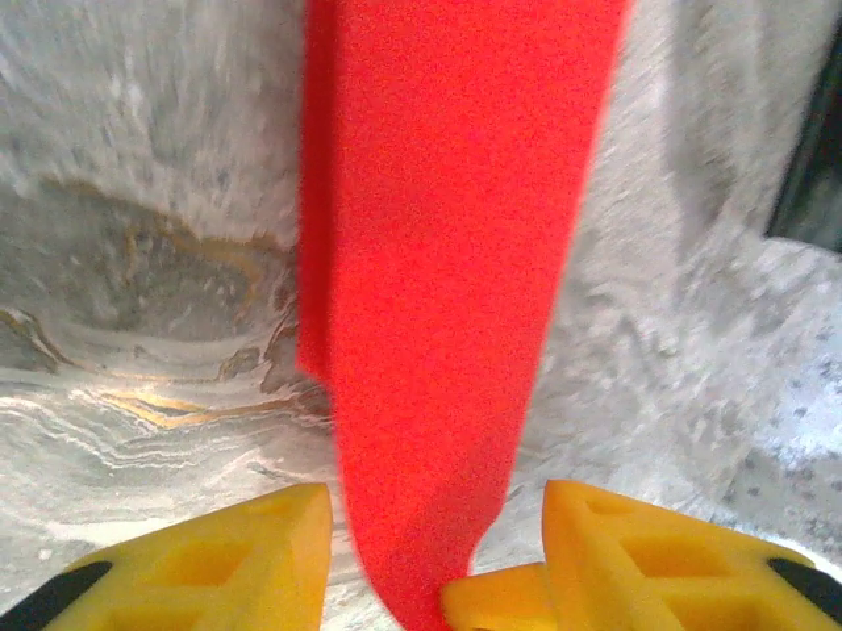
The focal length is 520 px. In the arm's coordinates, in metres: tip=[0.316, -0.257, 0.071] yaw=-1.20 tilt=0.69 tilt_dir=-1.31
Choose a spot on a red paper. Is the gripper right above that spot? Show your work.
Red paper: pixel (451, 112)
Going straight down, the gripper lands at: (296, 372)
Error right in the image: about 0.044 m
Error up in the image: about 0.058 m
Image right, in the arm's axes = (cos(yaw), sin(yaw)) = (cos(-1.20), sin(-1.20)) = (0.362, -0.932)
Image up, in the arm's axes = (-sin(yaw), cos(yaw)) = (0.932, 0.362)
Move = error right * image right + error up * image up = 0.044 * (0.362, -0.932) + 0.058 * (0.932, 0.362) = (0.070, -0.020) m
Target = tip + move = (0.316, -0.257) + (0.070, -0.020) = (0.386, -0.277) m
Distance to move = sqrt(0.070^2 + (-0.020)^2) = 0.073 m
Lined up (within 0.02 m)? 0.073 >= 0.02, so no
